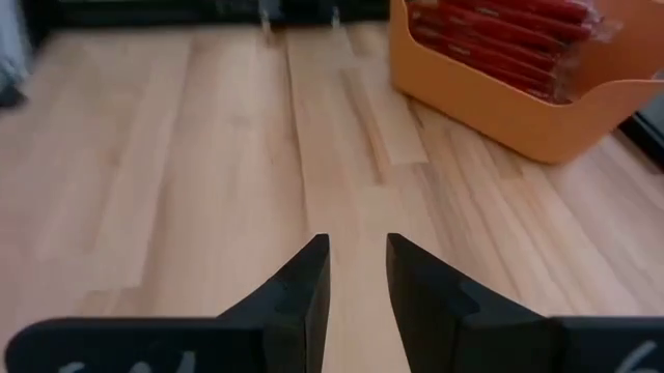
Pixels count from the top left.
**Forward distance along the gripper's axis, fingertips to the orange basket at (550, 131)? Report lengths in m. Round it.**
0.23 m

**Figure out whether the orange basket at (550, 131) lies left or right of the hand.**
right

